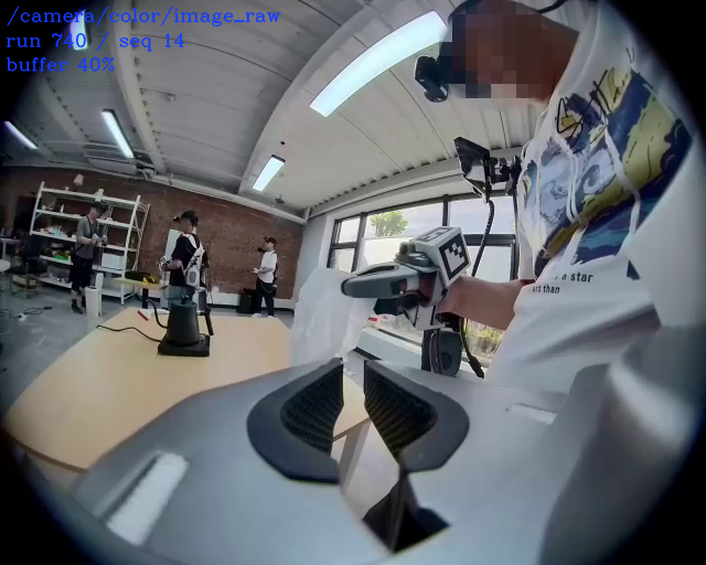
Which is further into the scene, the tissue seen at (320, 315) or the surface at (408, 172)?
the surface at (408, 172)
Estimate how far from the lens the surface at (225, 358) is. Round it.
roughly 0.5 meters
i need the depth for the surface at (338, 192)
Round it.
roughly 3.2 meters
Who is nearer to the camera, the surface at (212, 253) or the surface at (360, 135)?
the surface at (360, 135)
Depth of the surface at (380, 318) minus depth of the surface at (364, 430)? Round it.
roughly 2.3 meters
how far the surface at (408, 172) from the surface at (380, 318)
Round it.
roughly 2.3 meters
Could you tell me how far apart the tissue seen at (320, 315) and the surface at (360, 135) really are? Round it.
roughly 2.3 meters
